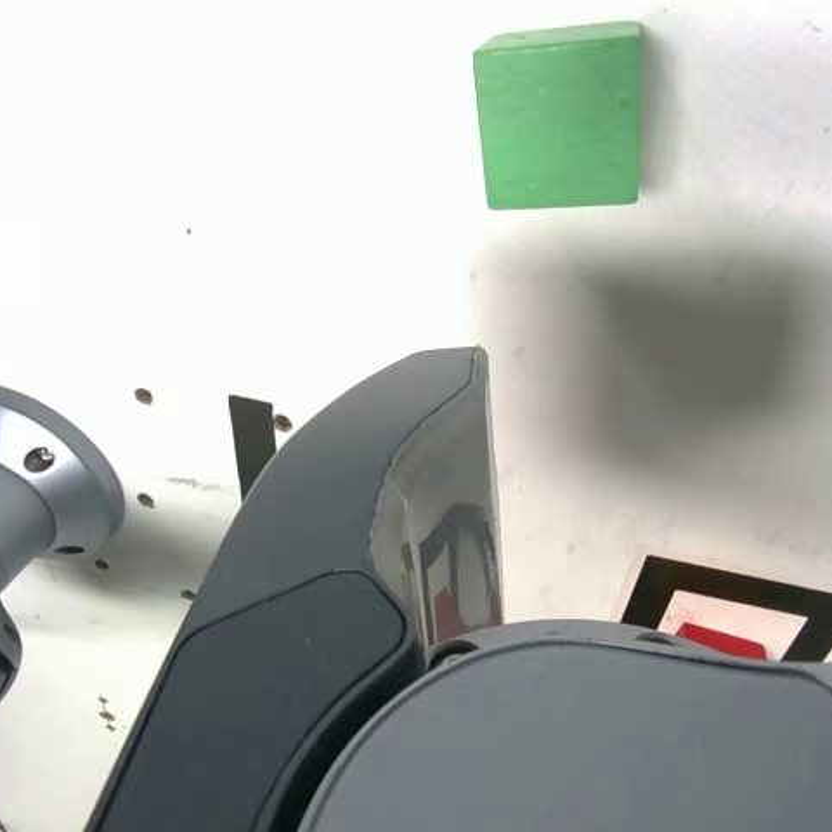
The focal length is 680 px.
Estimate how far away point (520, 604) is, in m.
0.33
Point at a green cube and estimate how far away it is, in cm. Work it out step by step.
Position in the image: (562, 117)
Edges: (479, 123), (645, 111)
Apparent size = sqrt((645 - 479)**2 + (123 - 111)**2) = 166 px
Physical size ~ 4.1 cm
Distance from the camera = focal length * physical size / apparent size = 680 * 4.1 / 166 = 16.8 cm
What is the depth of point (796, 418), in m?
0.25
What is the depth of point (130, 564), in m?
0.37
